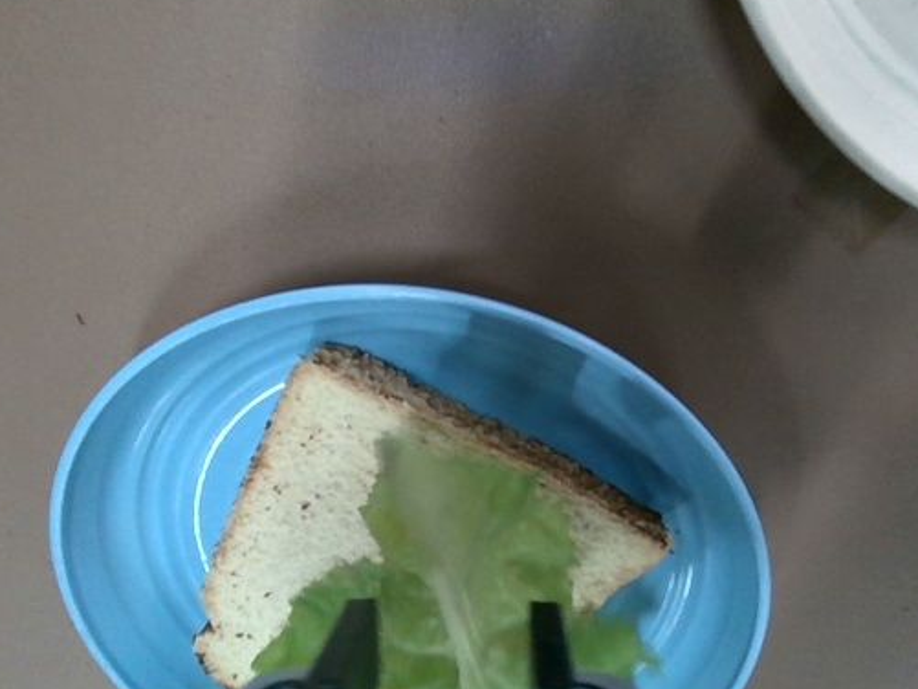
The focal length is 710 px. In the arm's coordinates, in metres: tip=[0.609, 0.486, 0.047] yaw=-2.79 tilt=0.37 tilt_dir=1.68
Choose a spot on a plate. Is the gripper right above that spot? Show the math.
Plate: at (158, 451)
Going straight down, the gripper lands at: (457, 639)
Error right in the picture ≈ -0.089 m
Error up in the picture ≈ 0.023 m
Picture right, in the arm's axes = (cos(yaw), sin(yaw)) = (cos(-2.79), sin(-2.79)) = (-0.939, -0.344)
Picture up, in the arm's axes = (-sin(yaw), cos(yaw)) = (0.344, -0.939)
Move = error right × picture right + error up × picture up = -0.089 × (-0.939, -0.344) + 0.023 × (0.344, -0.939) = (0.091, 0.009) m
New position = tip + move = (0.609, 0.486) + (0.091, 0.009) = (0.700, 0.495) m
Length of the move = √(0.091² + 0.009²) = 0.091 m
Lined up (within 0.02 m)? 0.091 ≥ 0.02, so no
